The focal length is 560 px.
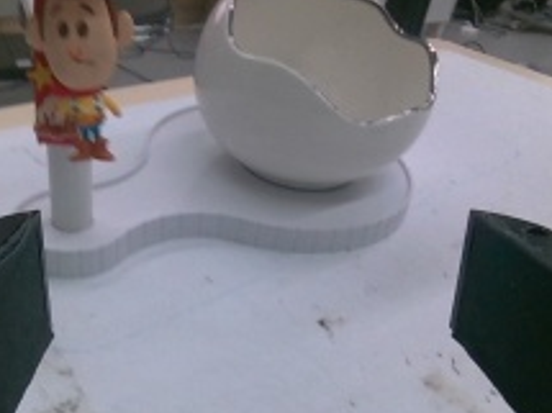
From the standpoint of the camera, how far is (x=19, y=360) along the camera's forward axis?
3.23 inches

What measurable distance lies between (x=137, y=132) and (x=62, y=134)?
16.1cm

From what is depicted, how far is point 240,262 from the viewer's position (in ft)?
0.941

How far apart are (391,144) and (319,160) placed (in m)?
0.039

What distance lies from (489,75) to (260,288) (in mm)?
498

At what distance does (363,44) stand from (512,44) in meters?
3.670

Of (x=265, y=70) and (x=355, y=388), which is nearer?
(x=355, y=388)

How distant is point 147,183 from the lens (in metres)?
0.312

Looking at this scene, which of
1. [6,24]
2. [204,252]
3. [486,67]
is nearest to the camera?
[204,252]

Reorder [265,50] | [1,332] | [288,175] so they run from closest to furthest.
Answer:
[1,332] < [288,175] < [265,50]

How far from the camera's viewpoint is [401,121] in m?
0.296

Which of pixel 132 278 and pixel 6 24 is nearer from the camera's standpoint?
pixel 132 278

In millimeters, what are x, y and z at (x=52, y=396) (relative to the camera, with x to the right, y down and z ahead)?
(-83, 71, 195)

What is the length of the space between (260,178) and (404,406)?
0.156 m

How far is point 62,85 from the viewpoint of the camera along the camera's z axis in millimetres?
196

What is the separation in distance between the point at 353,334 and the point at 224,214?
9.2 centimetres

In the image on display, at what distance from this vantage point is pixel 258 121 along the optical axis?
0.291 metres

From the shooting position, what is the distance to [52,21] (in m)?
0.183

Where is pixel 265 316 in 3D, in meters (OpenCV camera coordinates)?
(-0.005, 0.051, 0.256)

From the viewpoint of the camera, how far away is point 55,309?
23.3 centimetres

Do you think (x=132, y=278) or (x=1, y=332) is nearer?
(x=1, y=332)

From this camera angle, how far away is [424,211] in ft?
1.230

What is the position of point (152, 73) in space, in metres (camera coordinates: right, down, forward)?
(-0.489, -0.525, 2.184)
